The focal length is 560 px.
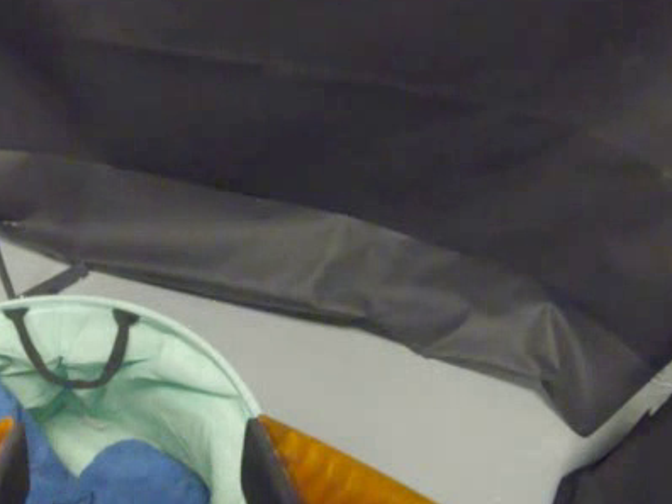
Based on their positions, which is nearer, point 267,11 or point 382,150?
point 267,11

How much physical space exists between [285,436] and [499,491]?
38.63 inches

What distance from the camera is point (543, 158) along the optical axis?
0.79 metres

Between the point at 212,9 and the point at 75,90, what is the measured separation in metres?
0.28

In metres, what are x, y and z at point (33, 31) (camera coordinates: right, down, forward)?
(-0.411, -0.365, 0.622)

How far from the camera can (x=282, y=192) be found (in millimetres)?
899

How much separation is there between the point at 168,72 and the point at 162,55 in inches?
1.31

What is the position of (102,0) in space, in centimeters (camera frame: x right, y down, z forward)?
(-28.2, -37.8, 58.8)

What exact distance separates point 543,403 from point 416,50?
0.88 metres

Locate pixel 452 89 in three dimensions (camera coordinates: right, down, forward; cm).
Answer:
(17.2, -24.1, 70.2)

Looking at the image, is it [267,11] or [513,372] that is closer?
[267,11]

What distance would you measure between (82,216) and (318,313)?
20.21 inches

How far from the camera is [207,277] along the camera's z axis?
3.359 feet

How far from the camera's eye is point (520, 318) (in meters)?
1.12

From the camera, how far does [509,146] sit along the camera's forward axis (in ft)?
2.55

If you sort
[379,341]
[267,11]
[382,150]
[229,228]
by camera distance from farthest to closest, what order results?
[379,341]
[229,228]
[382,150]
[267,11]

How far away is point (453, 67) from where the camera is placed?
67.1 cm

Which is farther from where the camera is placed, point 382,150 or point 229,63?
point 382,150

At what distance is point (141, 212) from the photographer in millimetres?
931

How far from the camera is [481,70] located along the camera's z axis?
670 millimetres

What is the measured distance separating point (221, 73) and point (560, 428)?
1047mm

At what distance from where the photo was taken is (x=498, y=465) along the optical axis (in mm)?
981

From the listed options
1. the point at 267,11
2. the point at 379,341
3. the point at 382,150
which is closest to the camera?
the point at 267,11
